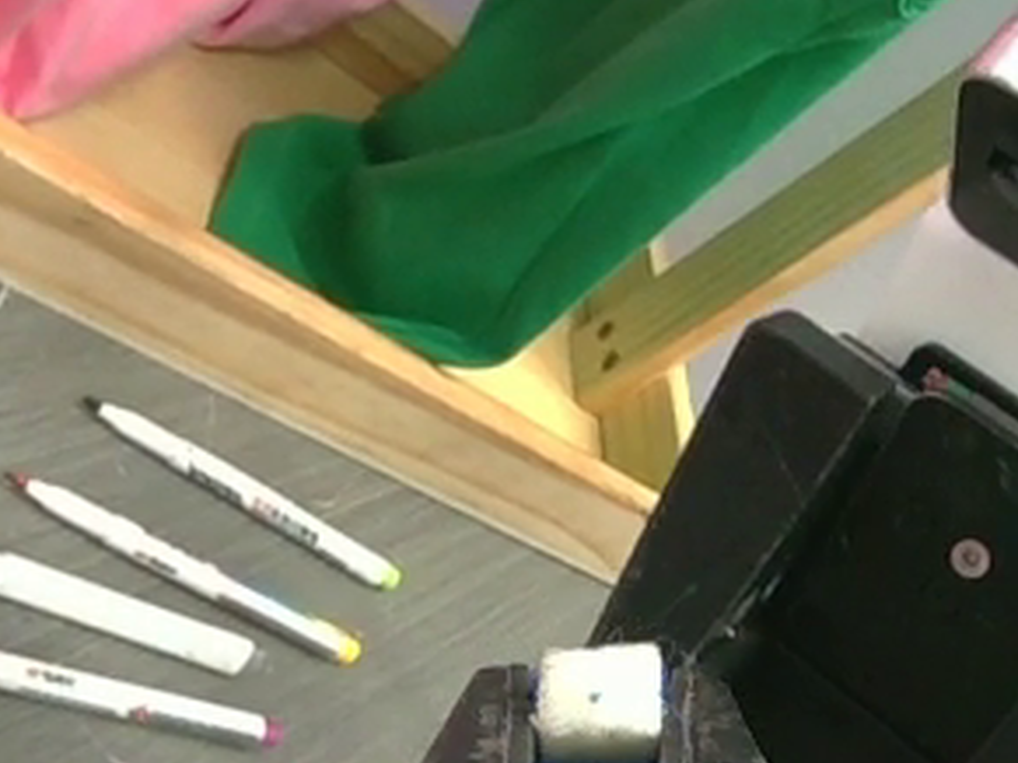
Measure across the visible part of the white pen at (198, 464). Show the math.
Real size: about 13.1 cm
Opposite edges: (90, 399), (396, 583)
Apparent size = sqrt((396 - 90)^2 + (583 - 399)^2) = 357 px
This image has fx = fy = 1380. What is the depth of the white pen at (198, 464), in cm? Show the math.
Depth = focal length * real size / apparent size = 1380 * 13.1 / 357 = 50.6 cm
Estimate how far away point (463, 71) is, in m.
0.604
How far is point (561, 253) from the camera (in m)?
0.500
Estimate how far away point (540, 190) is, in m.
0.489
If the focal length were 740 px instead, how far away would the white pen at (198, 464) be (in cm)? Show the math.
Depth = focal length * real size / apparent size = 740 * 13.1 / 357 = 27.2 cm
